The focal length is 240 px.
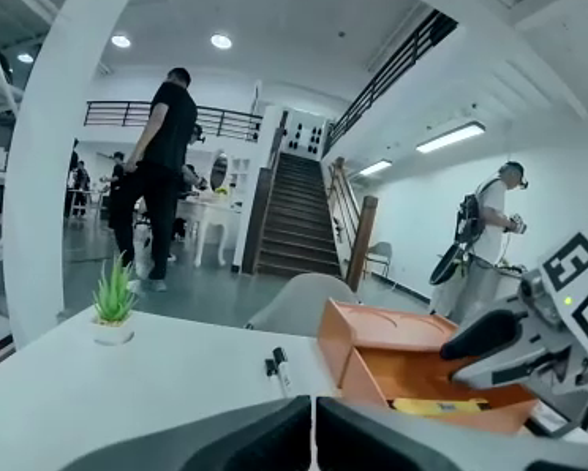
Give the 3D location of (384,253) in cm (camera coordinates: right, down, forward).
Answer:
(166.4, 30.4, 418.6)

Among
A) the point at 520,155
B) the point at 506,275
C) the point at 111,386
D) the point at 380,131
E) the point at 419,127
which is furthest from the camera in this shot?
the point at 380,131

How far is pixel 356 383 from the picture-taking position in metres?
0.226

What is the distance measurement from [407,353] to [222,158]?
353.2cm

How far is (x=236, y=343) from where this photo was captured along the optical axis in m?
0.337

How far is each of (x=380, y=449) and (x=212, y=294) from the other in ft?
7.241

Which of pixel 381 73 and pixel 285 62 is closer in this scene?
pixel 381 73

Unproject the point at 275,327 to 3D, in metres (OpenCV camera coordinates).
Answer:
(-0.067, 0.323, 0.794)

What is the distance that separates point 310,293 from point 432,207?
3321 millimetres

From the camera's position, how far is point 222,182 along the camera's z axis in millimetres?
3251

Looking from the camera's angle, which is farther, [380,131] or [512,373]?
[380,131]

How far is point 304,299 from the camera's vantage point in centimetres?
87.8

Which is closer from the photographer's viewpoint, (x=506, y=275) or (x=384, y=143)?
(x=506, y=275)

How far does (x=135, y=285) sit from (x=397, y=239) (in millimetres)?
4051

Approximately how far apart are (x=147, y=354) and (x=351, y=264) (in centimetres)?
289.9

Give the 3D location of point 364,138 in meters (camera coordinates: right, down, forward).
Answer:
(1.170, -1.692, 3.944)

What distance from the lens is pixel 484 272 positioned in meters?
1.615

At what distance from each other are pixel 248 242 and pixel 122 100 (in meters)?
5.723

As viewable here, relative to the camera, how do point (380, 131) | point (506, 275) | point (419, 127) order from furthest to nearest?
1. point (380, 131)
2. point (419, 127)
3. point (506, 275)

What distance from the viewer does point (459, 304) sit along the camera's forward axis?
1766 mm

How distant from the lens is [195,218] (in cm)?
281.7

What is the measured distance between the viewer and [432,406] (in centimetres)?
20.8

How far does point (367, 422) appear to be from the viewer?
0.065 metres
